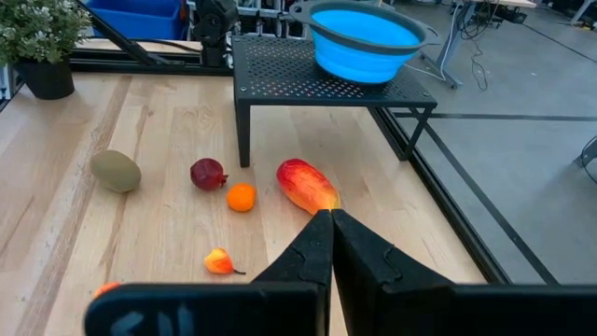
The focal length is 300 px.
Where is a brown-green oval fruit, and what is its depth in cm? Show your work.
Pixel: (115, 169)
Endpoints: (98, 153), (133, 188)
Apparent span = √((133 − 98)² + (188 − 153)²) = 49 px
True span ≈ 6.8 cm
Depth = focal length × true span ÷ apparent span = 300 × 6.8 ÷ 49 = 41.6 cm
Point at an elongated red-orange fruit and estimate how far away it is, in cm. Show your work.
Pixel: (305, 186)
Endpoints: (293, 202), (322, 174)
Apparent span = √((322 − 293)² + (202 − 174)²) = 40 px
True span ≈ 6.0 cm
Depth = focal length × true span ÷ apparent span = 300 × 6.0 ÷ 40 = 45.0 cm
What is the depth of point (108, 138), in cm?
50.8
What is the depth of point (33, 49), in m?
0.45
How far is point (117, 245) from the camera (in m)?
0.38
